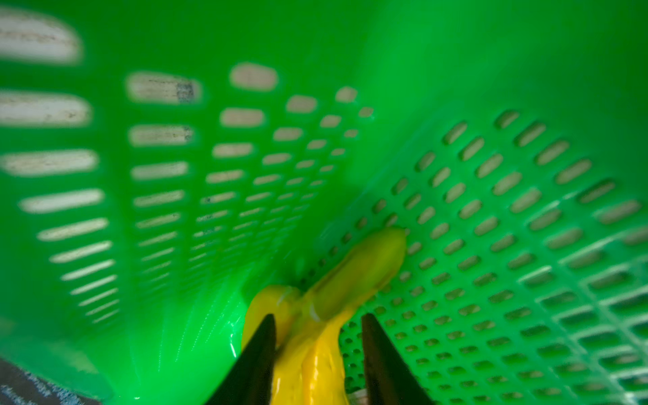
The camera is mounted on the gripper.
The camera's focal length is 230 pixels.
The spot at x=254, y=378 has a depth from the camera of 6.2 cm.
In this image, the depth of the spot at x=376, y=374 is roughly 6.4 cm.
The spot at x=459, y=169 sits 8.1 cm from the camera.
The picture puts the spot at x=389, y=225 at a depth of 10.3 cm.
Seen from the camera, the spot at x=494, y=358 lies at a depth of 9.9 cm.
